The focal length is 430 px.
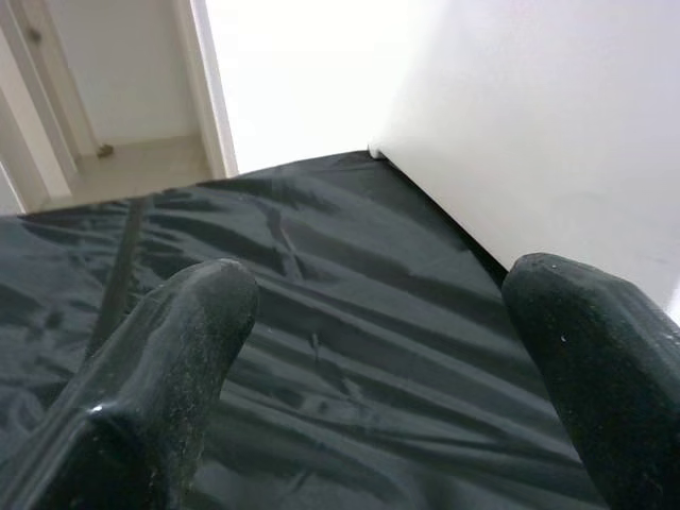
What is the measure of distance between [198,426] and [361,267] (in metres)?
0.279

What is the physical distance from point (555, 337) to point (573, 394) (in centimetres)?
1.1

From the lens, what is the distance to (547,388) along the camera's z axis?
0.273ft

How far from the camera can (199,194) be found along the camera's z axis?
0.502 meters

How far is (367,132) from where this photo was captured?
626mm

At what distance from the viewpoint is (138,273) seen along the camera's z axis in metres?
0.350

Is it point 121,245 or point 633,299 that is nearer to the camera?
point 633,299

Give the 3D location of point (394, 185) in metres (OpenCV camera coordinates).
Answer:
(0.057, -0.078, 0.489)

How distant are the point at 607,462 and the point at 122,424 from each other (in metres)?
0.070

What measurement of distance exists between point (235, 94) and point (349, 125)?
16.1 cm

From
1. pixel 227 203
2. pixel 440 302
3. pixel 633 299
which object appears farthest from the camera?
pixel 227 203

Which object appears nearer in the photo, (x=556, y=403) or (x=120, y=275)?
(x=556, y=403)

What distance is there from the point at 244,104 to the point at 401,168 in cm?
22.1

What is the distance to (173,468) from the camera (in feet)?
0.214

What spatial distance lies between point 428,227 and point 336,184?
0.152 metres

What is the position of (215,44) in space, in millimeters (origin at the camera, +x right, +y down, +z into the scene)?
(-158, -257, 525)

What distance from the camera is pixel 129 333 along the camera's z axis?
0.065m

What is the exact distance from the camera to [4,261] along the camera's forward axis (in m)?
0.349

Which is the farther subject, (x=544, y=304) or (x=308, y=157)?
(x=308, y=157)

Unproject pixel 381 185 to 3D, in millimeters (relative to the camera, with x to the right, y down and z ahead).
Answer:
(43, -78, 490)

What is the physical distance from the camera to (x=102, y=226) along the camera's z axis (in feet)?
1.387

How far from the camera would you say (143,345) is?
0.204 feet

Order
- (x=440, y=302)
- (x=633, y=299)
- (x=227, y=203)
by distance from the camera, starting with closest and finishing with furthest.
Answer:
(x=633, y=299) < (x=440, y=302) < (x=227, y=203)
